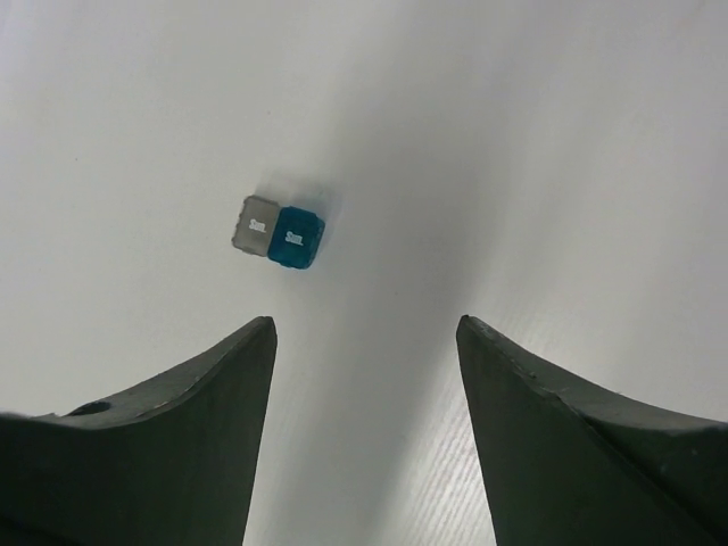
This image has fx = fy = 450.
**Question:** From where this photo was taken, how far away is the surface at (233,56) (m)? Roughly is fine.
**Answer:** 0.34 metres.

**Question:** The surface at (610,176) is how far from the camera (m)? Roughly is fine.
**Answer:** 0.29 metres.

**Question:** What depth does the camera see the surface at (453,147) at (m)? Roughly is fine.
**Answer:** 0.31 metres.

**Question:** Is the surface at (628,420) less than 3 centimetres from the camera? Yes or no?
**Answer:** No.

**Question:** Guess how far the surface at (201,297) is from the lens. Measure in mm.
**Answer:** 338 millimetres.

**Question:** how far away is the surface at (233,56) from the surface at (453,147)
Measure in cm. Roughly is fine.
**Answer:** 19 centimetres.

